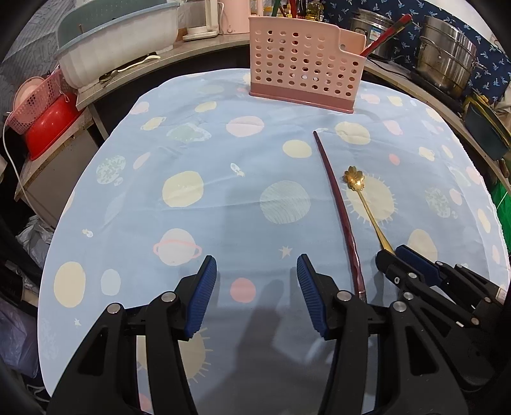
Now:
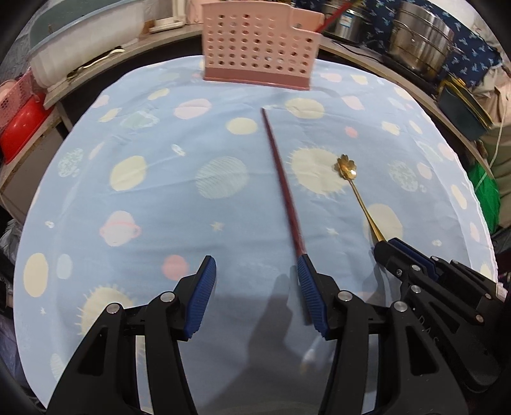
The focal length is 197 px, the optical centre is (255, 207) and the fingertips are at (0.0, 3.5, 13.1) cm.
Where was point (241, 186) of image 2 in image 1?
[305, 212]
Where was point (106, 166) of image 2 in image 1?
[156, 179]
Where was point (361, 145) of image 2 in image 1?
[402, 172]
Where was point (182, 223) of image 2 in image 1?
[248, 247]
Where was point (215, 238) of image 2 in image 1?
[283, 263]
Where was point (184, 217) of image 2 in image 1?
[250, 240]
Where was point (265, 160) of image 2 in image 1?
[323, 186]
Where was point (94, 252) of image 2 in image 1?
[146, 269]
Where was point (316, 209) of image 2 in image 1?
[370, 237]
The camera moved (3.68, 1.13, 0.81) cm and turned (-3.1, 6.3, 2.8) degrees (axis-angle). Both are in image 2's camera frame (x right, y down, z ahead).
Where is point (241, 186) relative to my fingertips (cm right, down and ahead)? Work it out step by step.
Match in image 1: (305, 212)
Lens distortion: small
Without the rotation = (305, 212) rotated by (3.1, -6.3, -2.8) degrees = (282, 199)
Parallax in x = 282 - 241 = 41 px
Pixels from centre = 282 - 255 = 27 px
Depth = (focal length × move right - pixels from centre × move ahead) / parallax = (197 × 3.68 - 27 × 0.81) / 41 = (724.96 - 21.87) / 41 = 703.09 / 41 = 17.1 cm
Right of the camera = (x - centre x) × depth / focal length = (241 - 255) × 17.1 / 197 = -1.2 cm
Down from the camera = (y - centre y) × depth / focal length = (186 - 207) × 17.1 / 197 = -1.8 cm
From the fingertips = (right, down, depth) - fingertips = (-1.2, -1.8, 17.1) - (0.0, 3.5, 13.1) = (-1.2, -5.3, 4.0) cm
If I closed now, would that point be between the fingertips? no
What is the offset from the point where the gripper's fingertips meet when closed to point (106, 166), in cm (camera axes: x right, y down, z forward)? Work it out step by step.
Match in image 1: (156, 179)
Lens distortion: too large to triangulate
Estimated depth ≈ 17.5 cm
Right of the camera ≈ -17.1 cm
Down from the camera ≈ -4.7 cm
From the fingertips = (right, down, depth) - fingertips = (-17.1, -4.7, 17.5) - (0.0, 3.5, 13.1) = (-17.1, -8.2, 4.4) cm
If I closed now, would that point be between the fingertips? no
